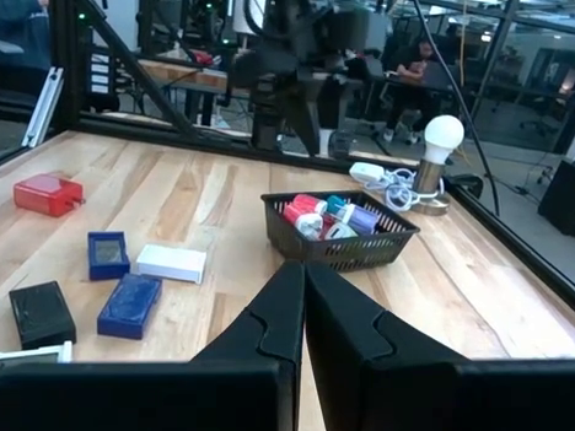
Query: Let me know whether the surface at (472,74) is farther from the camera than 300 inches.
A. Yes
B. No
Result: B.
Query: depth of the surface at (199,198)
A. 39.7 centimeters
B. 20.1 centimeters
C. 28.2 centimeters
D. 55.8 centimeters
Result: D.
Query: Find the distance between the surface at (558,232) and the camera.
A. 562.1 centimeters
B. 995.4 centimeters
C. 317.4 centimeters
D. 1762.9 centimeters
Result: C.
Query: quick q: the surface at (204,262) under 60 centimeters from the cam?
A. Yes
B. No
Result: A.
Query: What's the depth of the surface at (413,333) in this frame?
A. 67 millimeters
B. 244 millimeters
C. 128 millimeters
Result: A.
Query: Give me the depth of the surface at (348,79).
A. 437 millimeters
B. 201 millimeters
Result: A.
